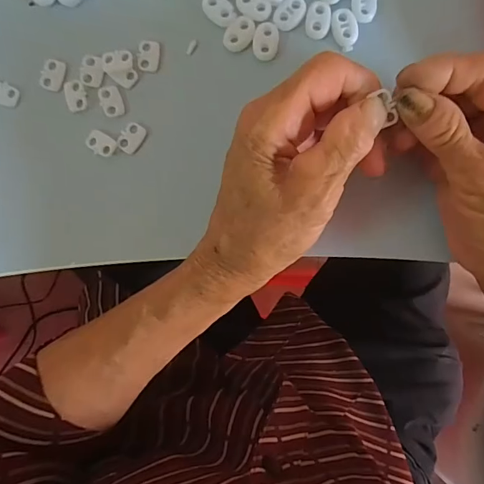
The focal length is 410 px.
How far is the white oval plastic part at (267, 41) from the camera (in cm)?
25.0
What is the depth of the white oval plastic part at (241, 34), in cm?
24.9
